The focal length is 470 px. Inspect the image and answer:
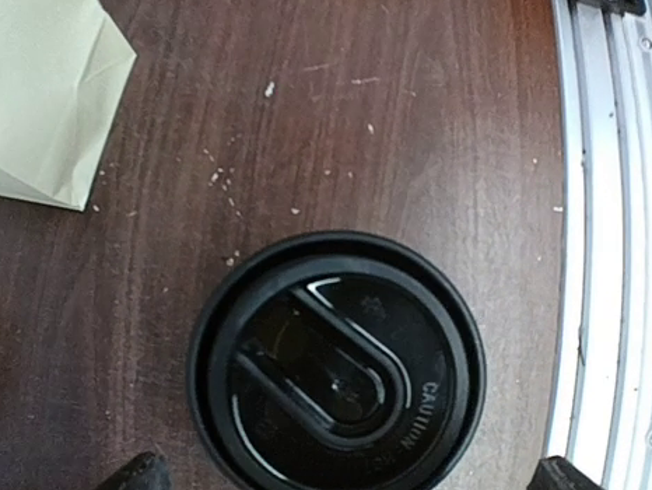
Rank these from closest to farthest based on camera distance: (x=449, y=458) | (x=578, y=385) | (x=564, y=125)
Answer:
(x=449, y=458), (x=578, y=385), (x=564, y=125)

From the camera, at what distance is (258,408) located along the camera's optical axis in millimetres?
122

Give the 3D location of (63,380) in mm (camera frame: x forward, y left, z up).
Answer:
(238, 153, -78)

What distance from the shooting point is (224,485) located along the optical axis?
0.23 meters

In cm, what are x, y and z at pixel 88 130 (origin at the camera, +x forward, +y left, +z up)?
(24.0, 13.5, 6.4)

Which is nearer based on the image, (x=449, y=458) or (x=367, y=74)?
(x=449, y=458)

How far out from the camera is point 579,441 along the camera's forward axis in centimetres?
22.7

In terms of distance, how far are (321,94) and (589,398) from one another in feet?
0.78

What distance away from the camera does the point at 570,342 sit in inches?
9.37

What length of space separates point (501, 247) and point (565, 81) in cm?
12.5

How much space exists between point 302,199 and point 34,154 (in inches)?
5.63

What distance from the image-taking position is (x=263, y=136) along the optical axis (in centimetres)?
26.2

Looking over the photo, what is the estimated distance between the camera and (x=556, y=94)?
267 mm

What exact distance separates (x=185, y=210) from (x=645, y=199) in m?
0.28

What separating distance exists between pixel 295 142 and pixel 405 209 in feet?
0.24

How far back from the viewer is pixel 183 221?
254 millimetres

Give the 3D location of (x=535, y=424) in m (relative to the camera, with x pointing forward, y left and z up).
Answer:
(0.230, -0.115, -0.100)

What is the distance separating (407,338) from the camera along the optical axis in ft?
0.41

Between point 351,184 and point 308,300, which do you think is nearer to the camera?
point 308,300

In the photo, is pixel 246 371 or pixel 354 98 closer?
pixel 246 371

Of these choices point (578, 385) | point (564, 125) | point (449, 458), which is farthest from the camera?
point (564, 125)

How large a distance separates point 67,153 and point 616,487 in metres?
0.37

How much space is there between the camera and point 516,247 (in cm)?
24.9
